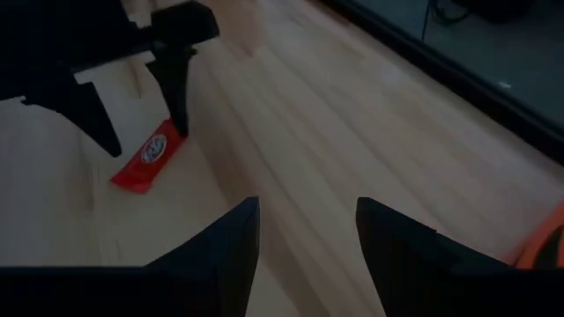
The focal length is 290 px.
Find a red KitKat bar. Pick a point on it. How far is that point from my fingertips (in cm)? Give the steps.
Where the fingertips would meet: at (313, 209), depth: about 10.9 cm
Red KitKat bar: at (134, 179), depth: about 26.8 cm
Ahead = object depth - fingertip depth = 26.8 - 10.9 = 15.9 cm
Right of the fingertips: about -15.2 cm
Down from the fingertips: about -0.1 cm
Total distance = sqrt(ahead^2 + right^2 + down^2) = sqrt(15.9^2 + (-15.2)^2 + (-0.1)^2) = 22.0 cm
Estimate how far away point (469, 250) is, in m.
0.07
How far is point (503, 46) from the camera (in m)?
1.66
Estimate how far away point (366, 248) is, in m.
0.10
